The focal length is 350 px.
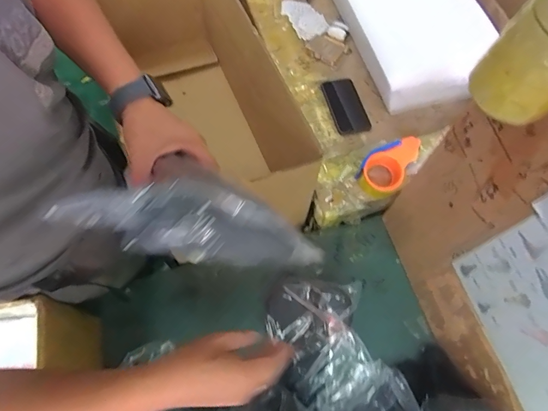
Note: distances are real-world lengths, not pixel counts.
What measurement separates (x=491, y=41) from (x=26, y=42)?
0.864 metres

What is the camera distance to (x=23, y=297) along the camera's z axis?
493mm

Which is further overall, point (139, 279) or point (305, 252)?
point (139, 279)

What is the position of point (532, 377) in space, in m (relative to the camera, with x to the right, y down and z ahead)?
(0.347, 0.231, 0.480)

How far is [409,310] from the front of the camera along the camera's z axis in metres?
0.734

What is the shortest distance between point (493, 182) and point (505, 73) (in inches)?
7.85

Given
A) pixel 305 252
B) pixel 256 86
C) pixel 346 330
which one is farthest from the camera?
pixel 256 86

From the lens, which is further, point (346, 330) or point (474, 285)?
point (346, 330)

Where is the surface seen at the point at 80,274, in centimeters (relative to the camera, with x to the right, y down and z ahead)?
(-29.6, 10.6, 54.0)

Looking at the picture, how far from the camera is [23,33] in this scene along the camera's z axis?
0.279m

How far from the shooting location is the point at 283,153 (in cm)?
78.4

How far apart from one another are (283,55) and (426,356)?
765 mm

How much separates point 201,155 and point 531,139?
375 millimetres

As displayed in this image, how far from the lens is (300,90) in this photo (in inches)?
34.09

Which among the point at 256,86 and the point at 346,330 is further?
the point at 256,86

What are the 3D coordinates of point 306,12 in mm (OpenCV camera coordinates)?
(90, -537, 984)

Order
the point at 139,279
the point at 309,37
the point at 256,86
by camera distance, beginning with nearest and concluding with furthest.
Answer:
the point at 139,279
the point at 256,86
the point at 309,37

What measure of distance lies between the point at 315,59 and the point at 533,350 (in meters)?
0.758

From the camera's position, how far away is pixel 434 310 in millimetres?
690

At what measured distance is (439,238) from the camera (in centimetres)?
62.3

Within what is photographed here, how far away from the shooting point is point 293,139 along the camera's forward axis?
2.306 ft

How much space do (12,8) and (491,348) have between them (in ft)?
2.331

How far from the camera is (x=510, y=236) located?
1.532 ft
